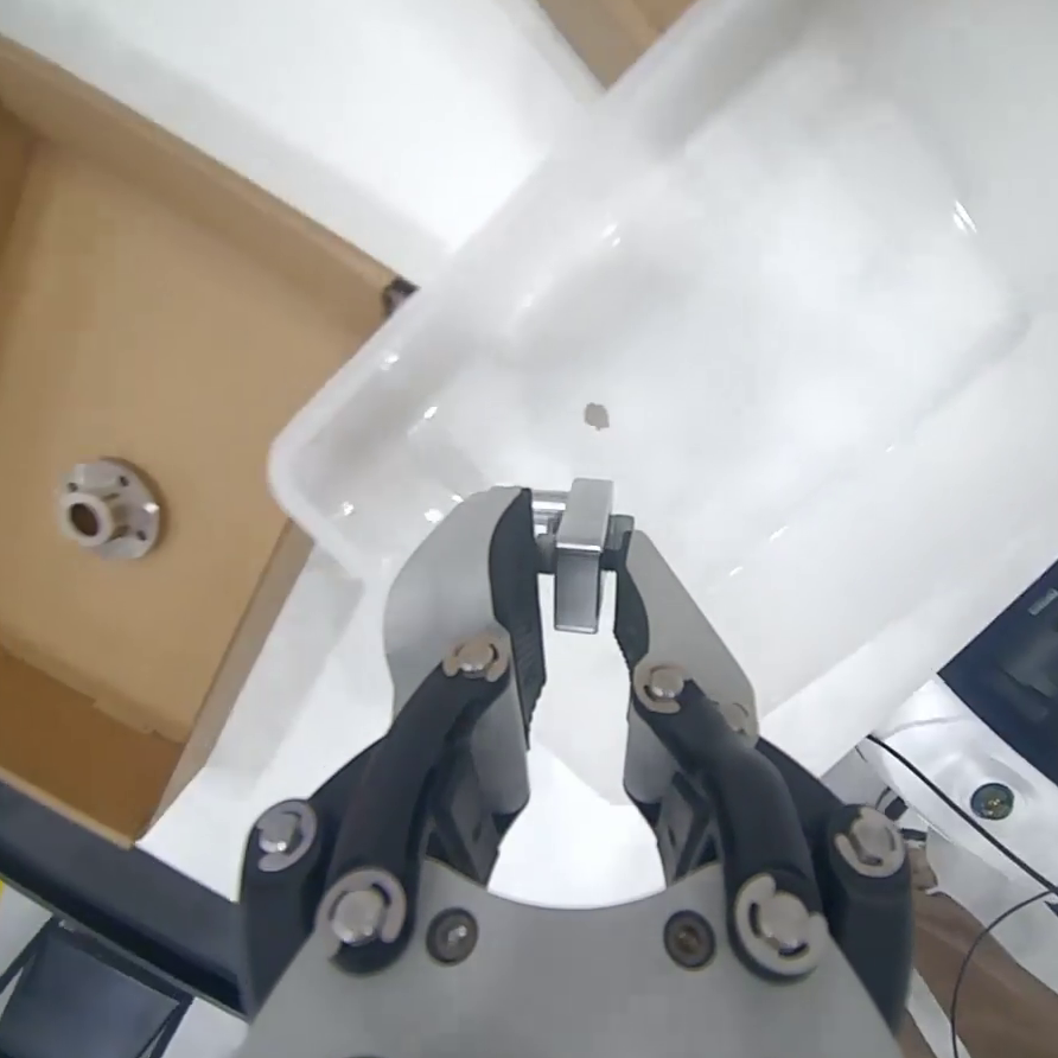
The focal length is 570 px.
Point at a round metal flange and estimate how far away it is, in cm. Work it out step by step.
Pixel: (107, 502)
Edges: (57, 508), (160, 508)
Apparent size = 160 - 57 = 103 px
Physical size ≈ 5.1 cm
Depth = focal length * physical size / apparent size = 570 * 5.1 / 103 = 28.2 cm
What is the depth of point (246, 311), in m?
0.270
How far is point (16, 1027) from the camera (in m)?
1.098
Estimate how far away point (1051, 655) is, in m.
0.611
